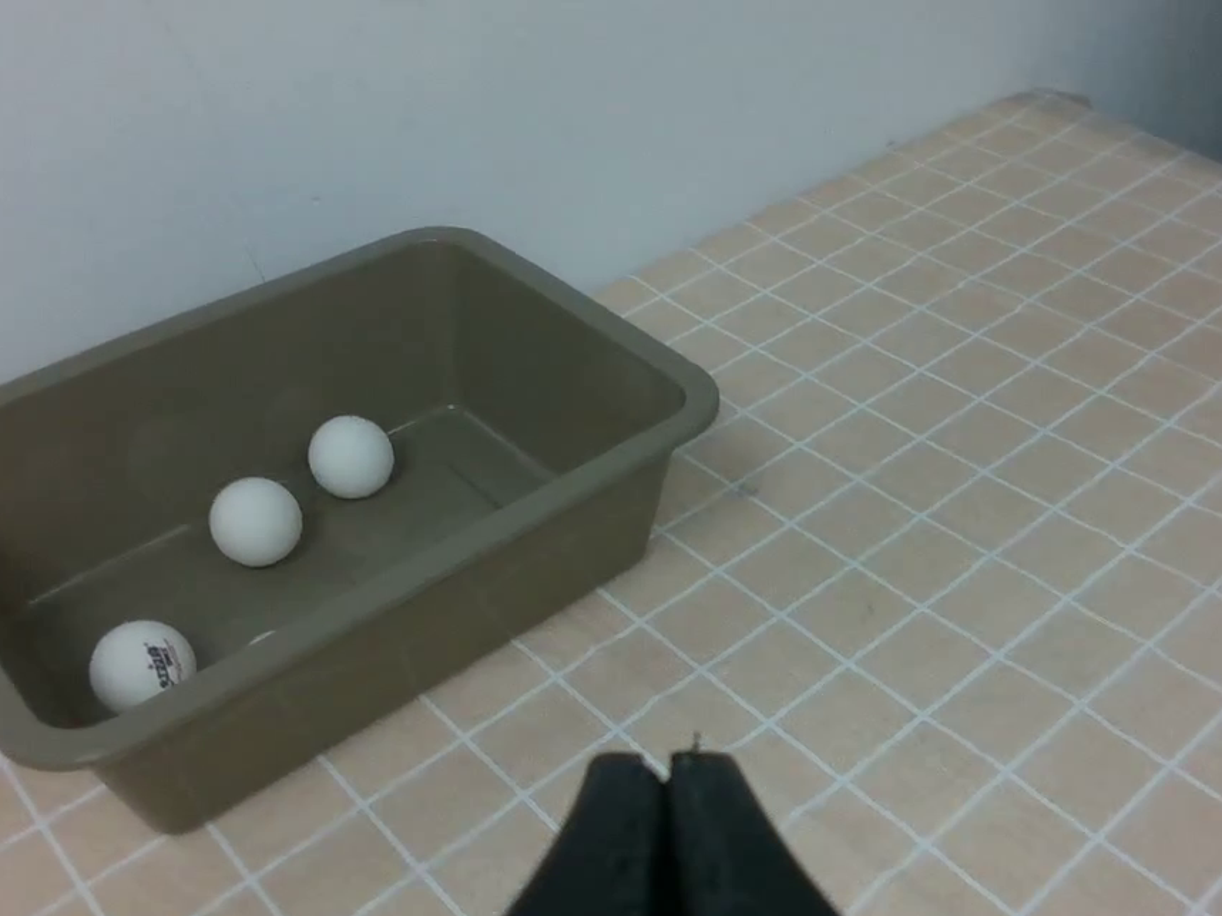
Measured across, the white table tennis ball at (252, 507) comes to 4.1 cm.
